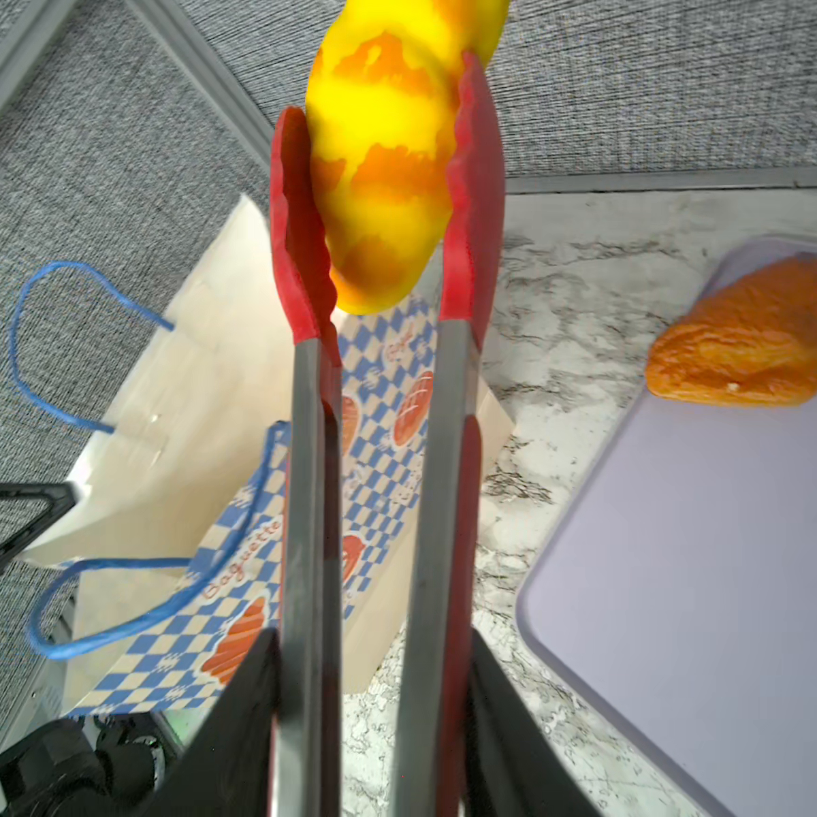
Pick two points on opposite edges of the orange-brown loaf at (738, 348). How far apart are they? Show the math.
True span ≈ 9.1 cm
Endpoints: (738, 280), (738, 406)
Apparent span = 406 - 280 = 126 px
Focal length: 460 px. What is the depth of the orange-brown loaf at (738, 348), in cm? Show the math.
Distance = focal length × true span / apparent span = 460 × 9.1 / 126 = 33.2 cm
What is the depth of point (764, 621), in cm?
30.6
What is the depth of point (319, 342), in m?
0.093
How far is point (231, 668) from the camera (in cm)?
28.2
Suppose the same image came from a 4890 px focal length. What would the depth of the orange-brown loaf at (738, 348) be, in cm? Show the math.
Distance = focal length × true span / apparent span = 4890 × 9.1 / 126 = 353.2 cm
